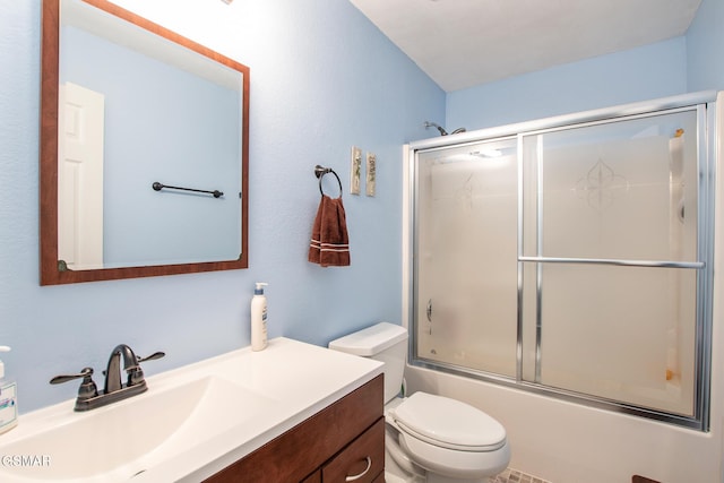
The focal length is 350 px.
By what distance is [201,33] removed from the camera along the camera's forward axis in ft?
3.53

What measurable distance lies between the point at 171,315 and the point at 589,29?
247 cm

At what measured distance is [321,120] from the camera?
1.52 metres

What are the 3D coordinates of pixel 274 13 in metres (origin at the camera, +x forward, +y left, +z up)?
(1.30, 0.33, 0.86)

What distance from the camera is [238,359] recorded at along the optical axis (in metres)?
1.10

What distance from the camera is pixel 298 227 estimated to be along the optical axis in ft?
4.62

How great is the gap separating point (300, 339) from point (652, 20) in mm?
2435

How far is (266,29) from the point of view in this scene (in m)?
1.27

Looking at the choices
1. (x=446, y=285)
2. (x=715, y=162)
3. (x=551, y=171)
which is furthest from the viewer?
(x=446, y=285)

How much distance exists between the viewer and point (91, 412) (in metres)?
0.75

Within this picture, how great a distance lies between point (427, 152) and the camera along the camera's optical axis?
7.13 feet

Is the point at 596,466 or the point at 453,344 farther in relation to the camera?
the point at 453,344

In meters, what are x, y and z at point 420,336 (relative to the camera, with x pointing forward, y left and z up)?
(2.22, -0.37, -0.61)

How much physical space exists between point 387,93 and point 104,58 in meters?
1.43

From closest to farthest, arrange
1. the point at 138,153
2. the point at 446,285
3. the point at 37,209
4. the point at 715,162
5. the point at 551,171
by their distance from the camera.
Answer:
1. the point at 37,209
2. the point at 138,153
3. the point at 715,162
4. the point at 551,171
5. the point at 446,285

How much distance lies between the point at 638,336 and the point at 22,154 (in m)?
2.30

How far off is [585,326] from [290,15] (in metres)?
1.97

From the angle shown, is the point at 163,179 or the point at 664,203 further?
the point at 664,203

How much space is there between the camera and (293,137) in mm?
1380

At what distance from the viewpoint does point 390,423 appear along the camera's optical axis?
1.55 meters

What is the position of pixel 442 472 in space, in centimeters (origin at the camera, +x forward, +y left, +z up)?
(132, -31, -88)

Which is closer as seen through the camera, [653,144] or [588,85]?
[653,144]

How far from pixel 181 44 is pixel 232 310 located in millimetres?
827
